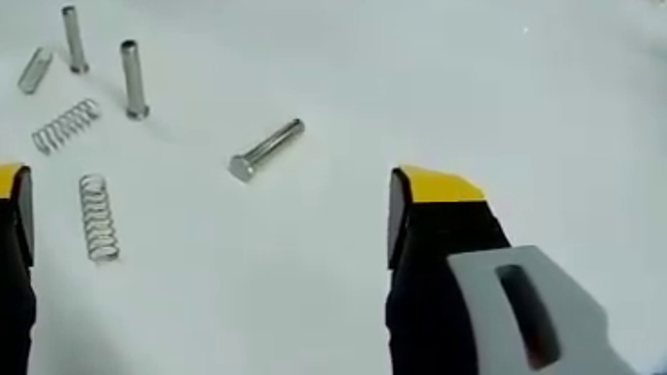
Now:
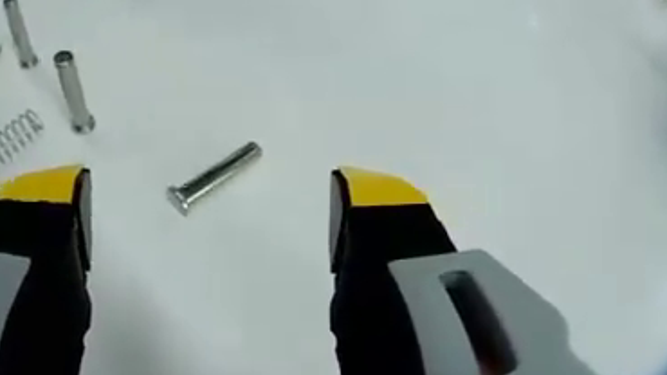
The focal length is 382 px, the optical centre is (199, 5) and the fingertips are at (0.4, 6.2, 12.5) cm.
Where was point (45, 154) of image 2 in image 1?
[102, 136]
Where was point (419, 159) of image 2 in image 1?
[449, 142]
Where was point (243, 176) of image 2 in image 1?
[290, 147]
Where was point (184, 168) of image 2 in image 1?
[238, 143]
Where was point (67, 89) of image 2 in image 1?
[129, 75]
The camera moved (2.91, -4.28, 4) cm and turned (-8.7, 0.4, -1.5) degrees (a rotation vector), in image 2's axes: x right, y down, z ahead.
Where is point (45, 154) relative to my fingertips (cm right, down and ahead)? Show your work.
In image 1: (102, 136)
Lens distortion: too large to triangulate
Depth by eye ≈ 20.8 cm
Right of the camera ≈ -9.4 cm
Down from the camera ≈ 9.2 cm
Offset = (right, down, depth) - fingertips = (-9.4, 9.2, 20.8) - (0.4, 6.2, 12.5) = (-9.8, 3.0, 8.3) cm
Between the fingers? no
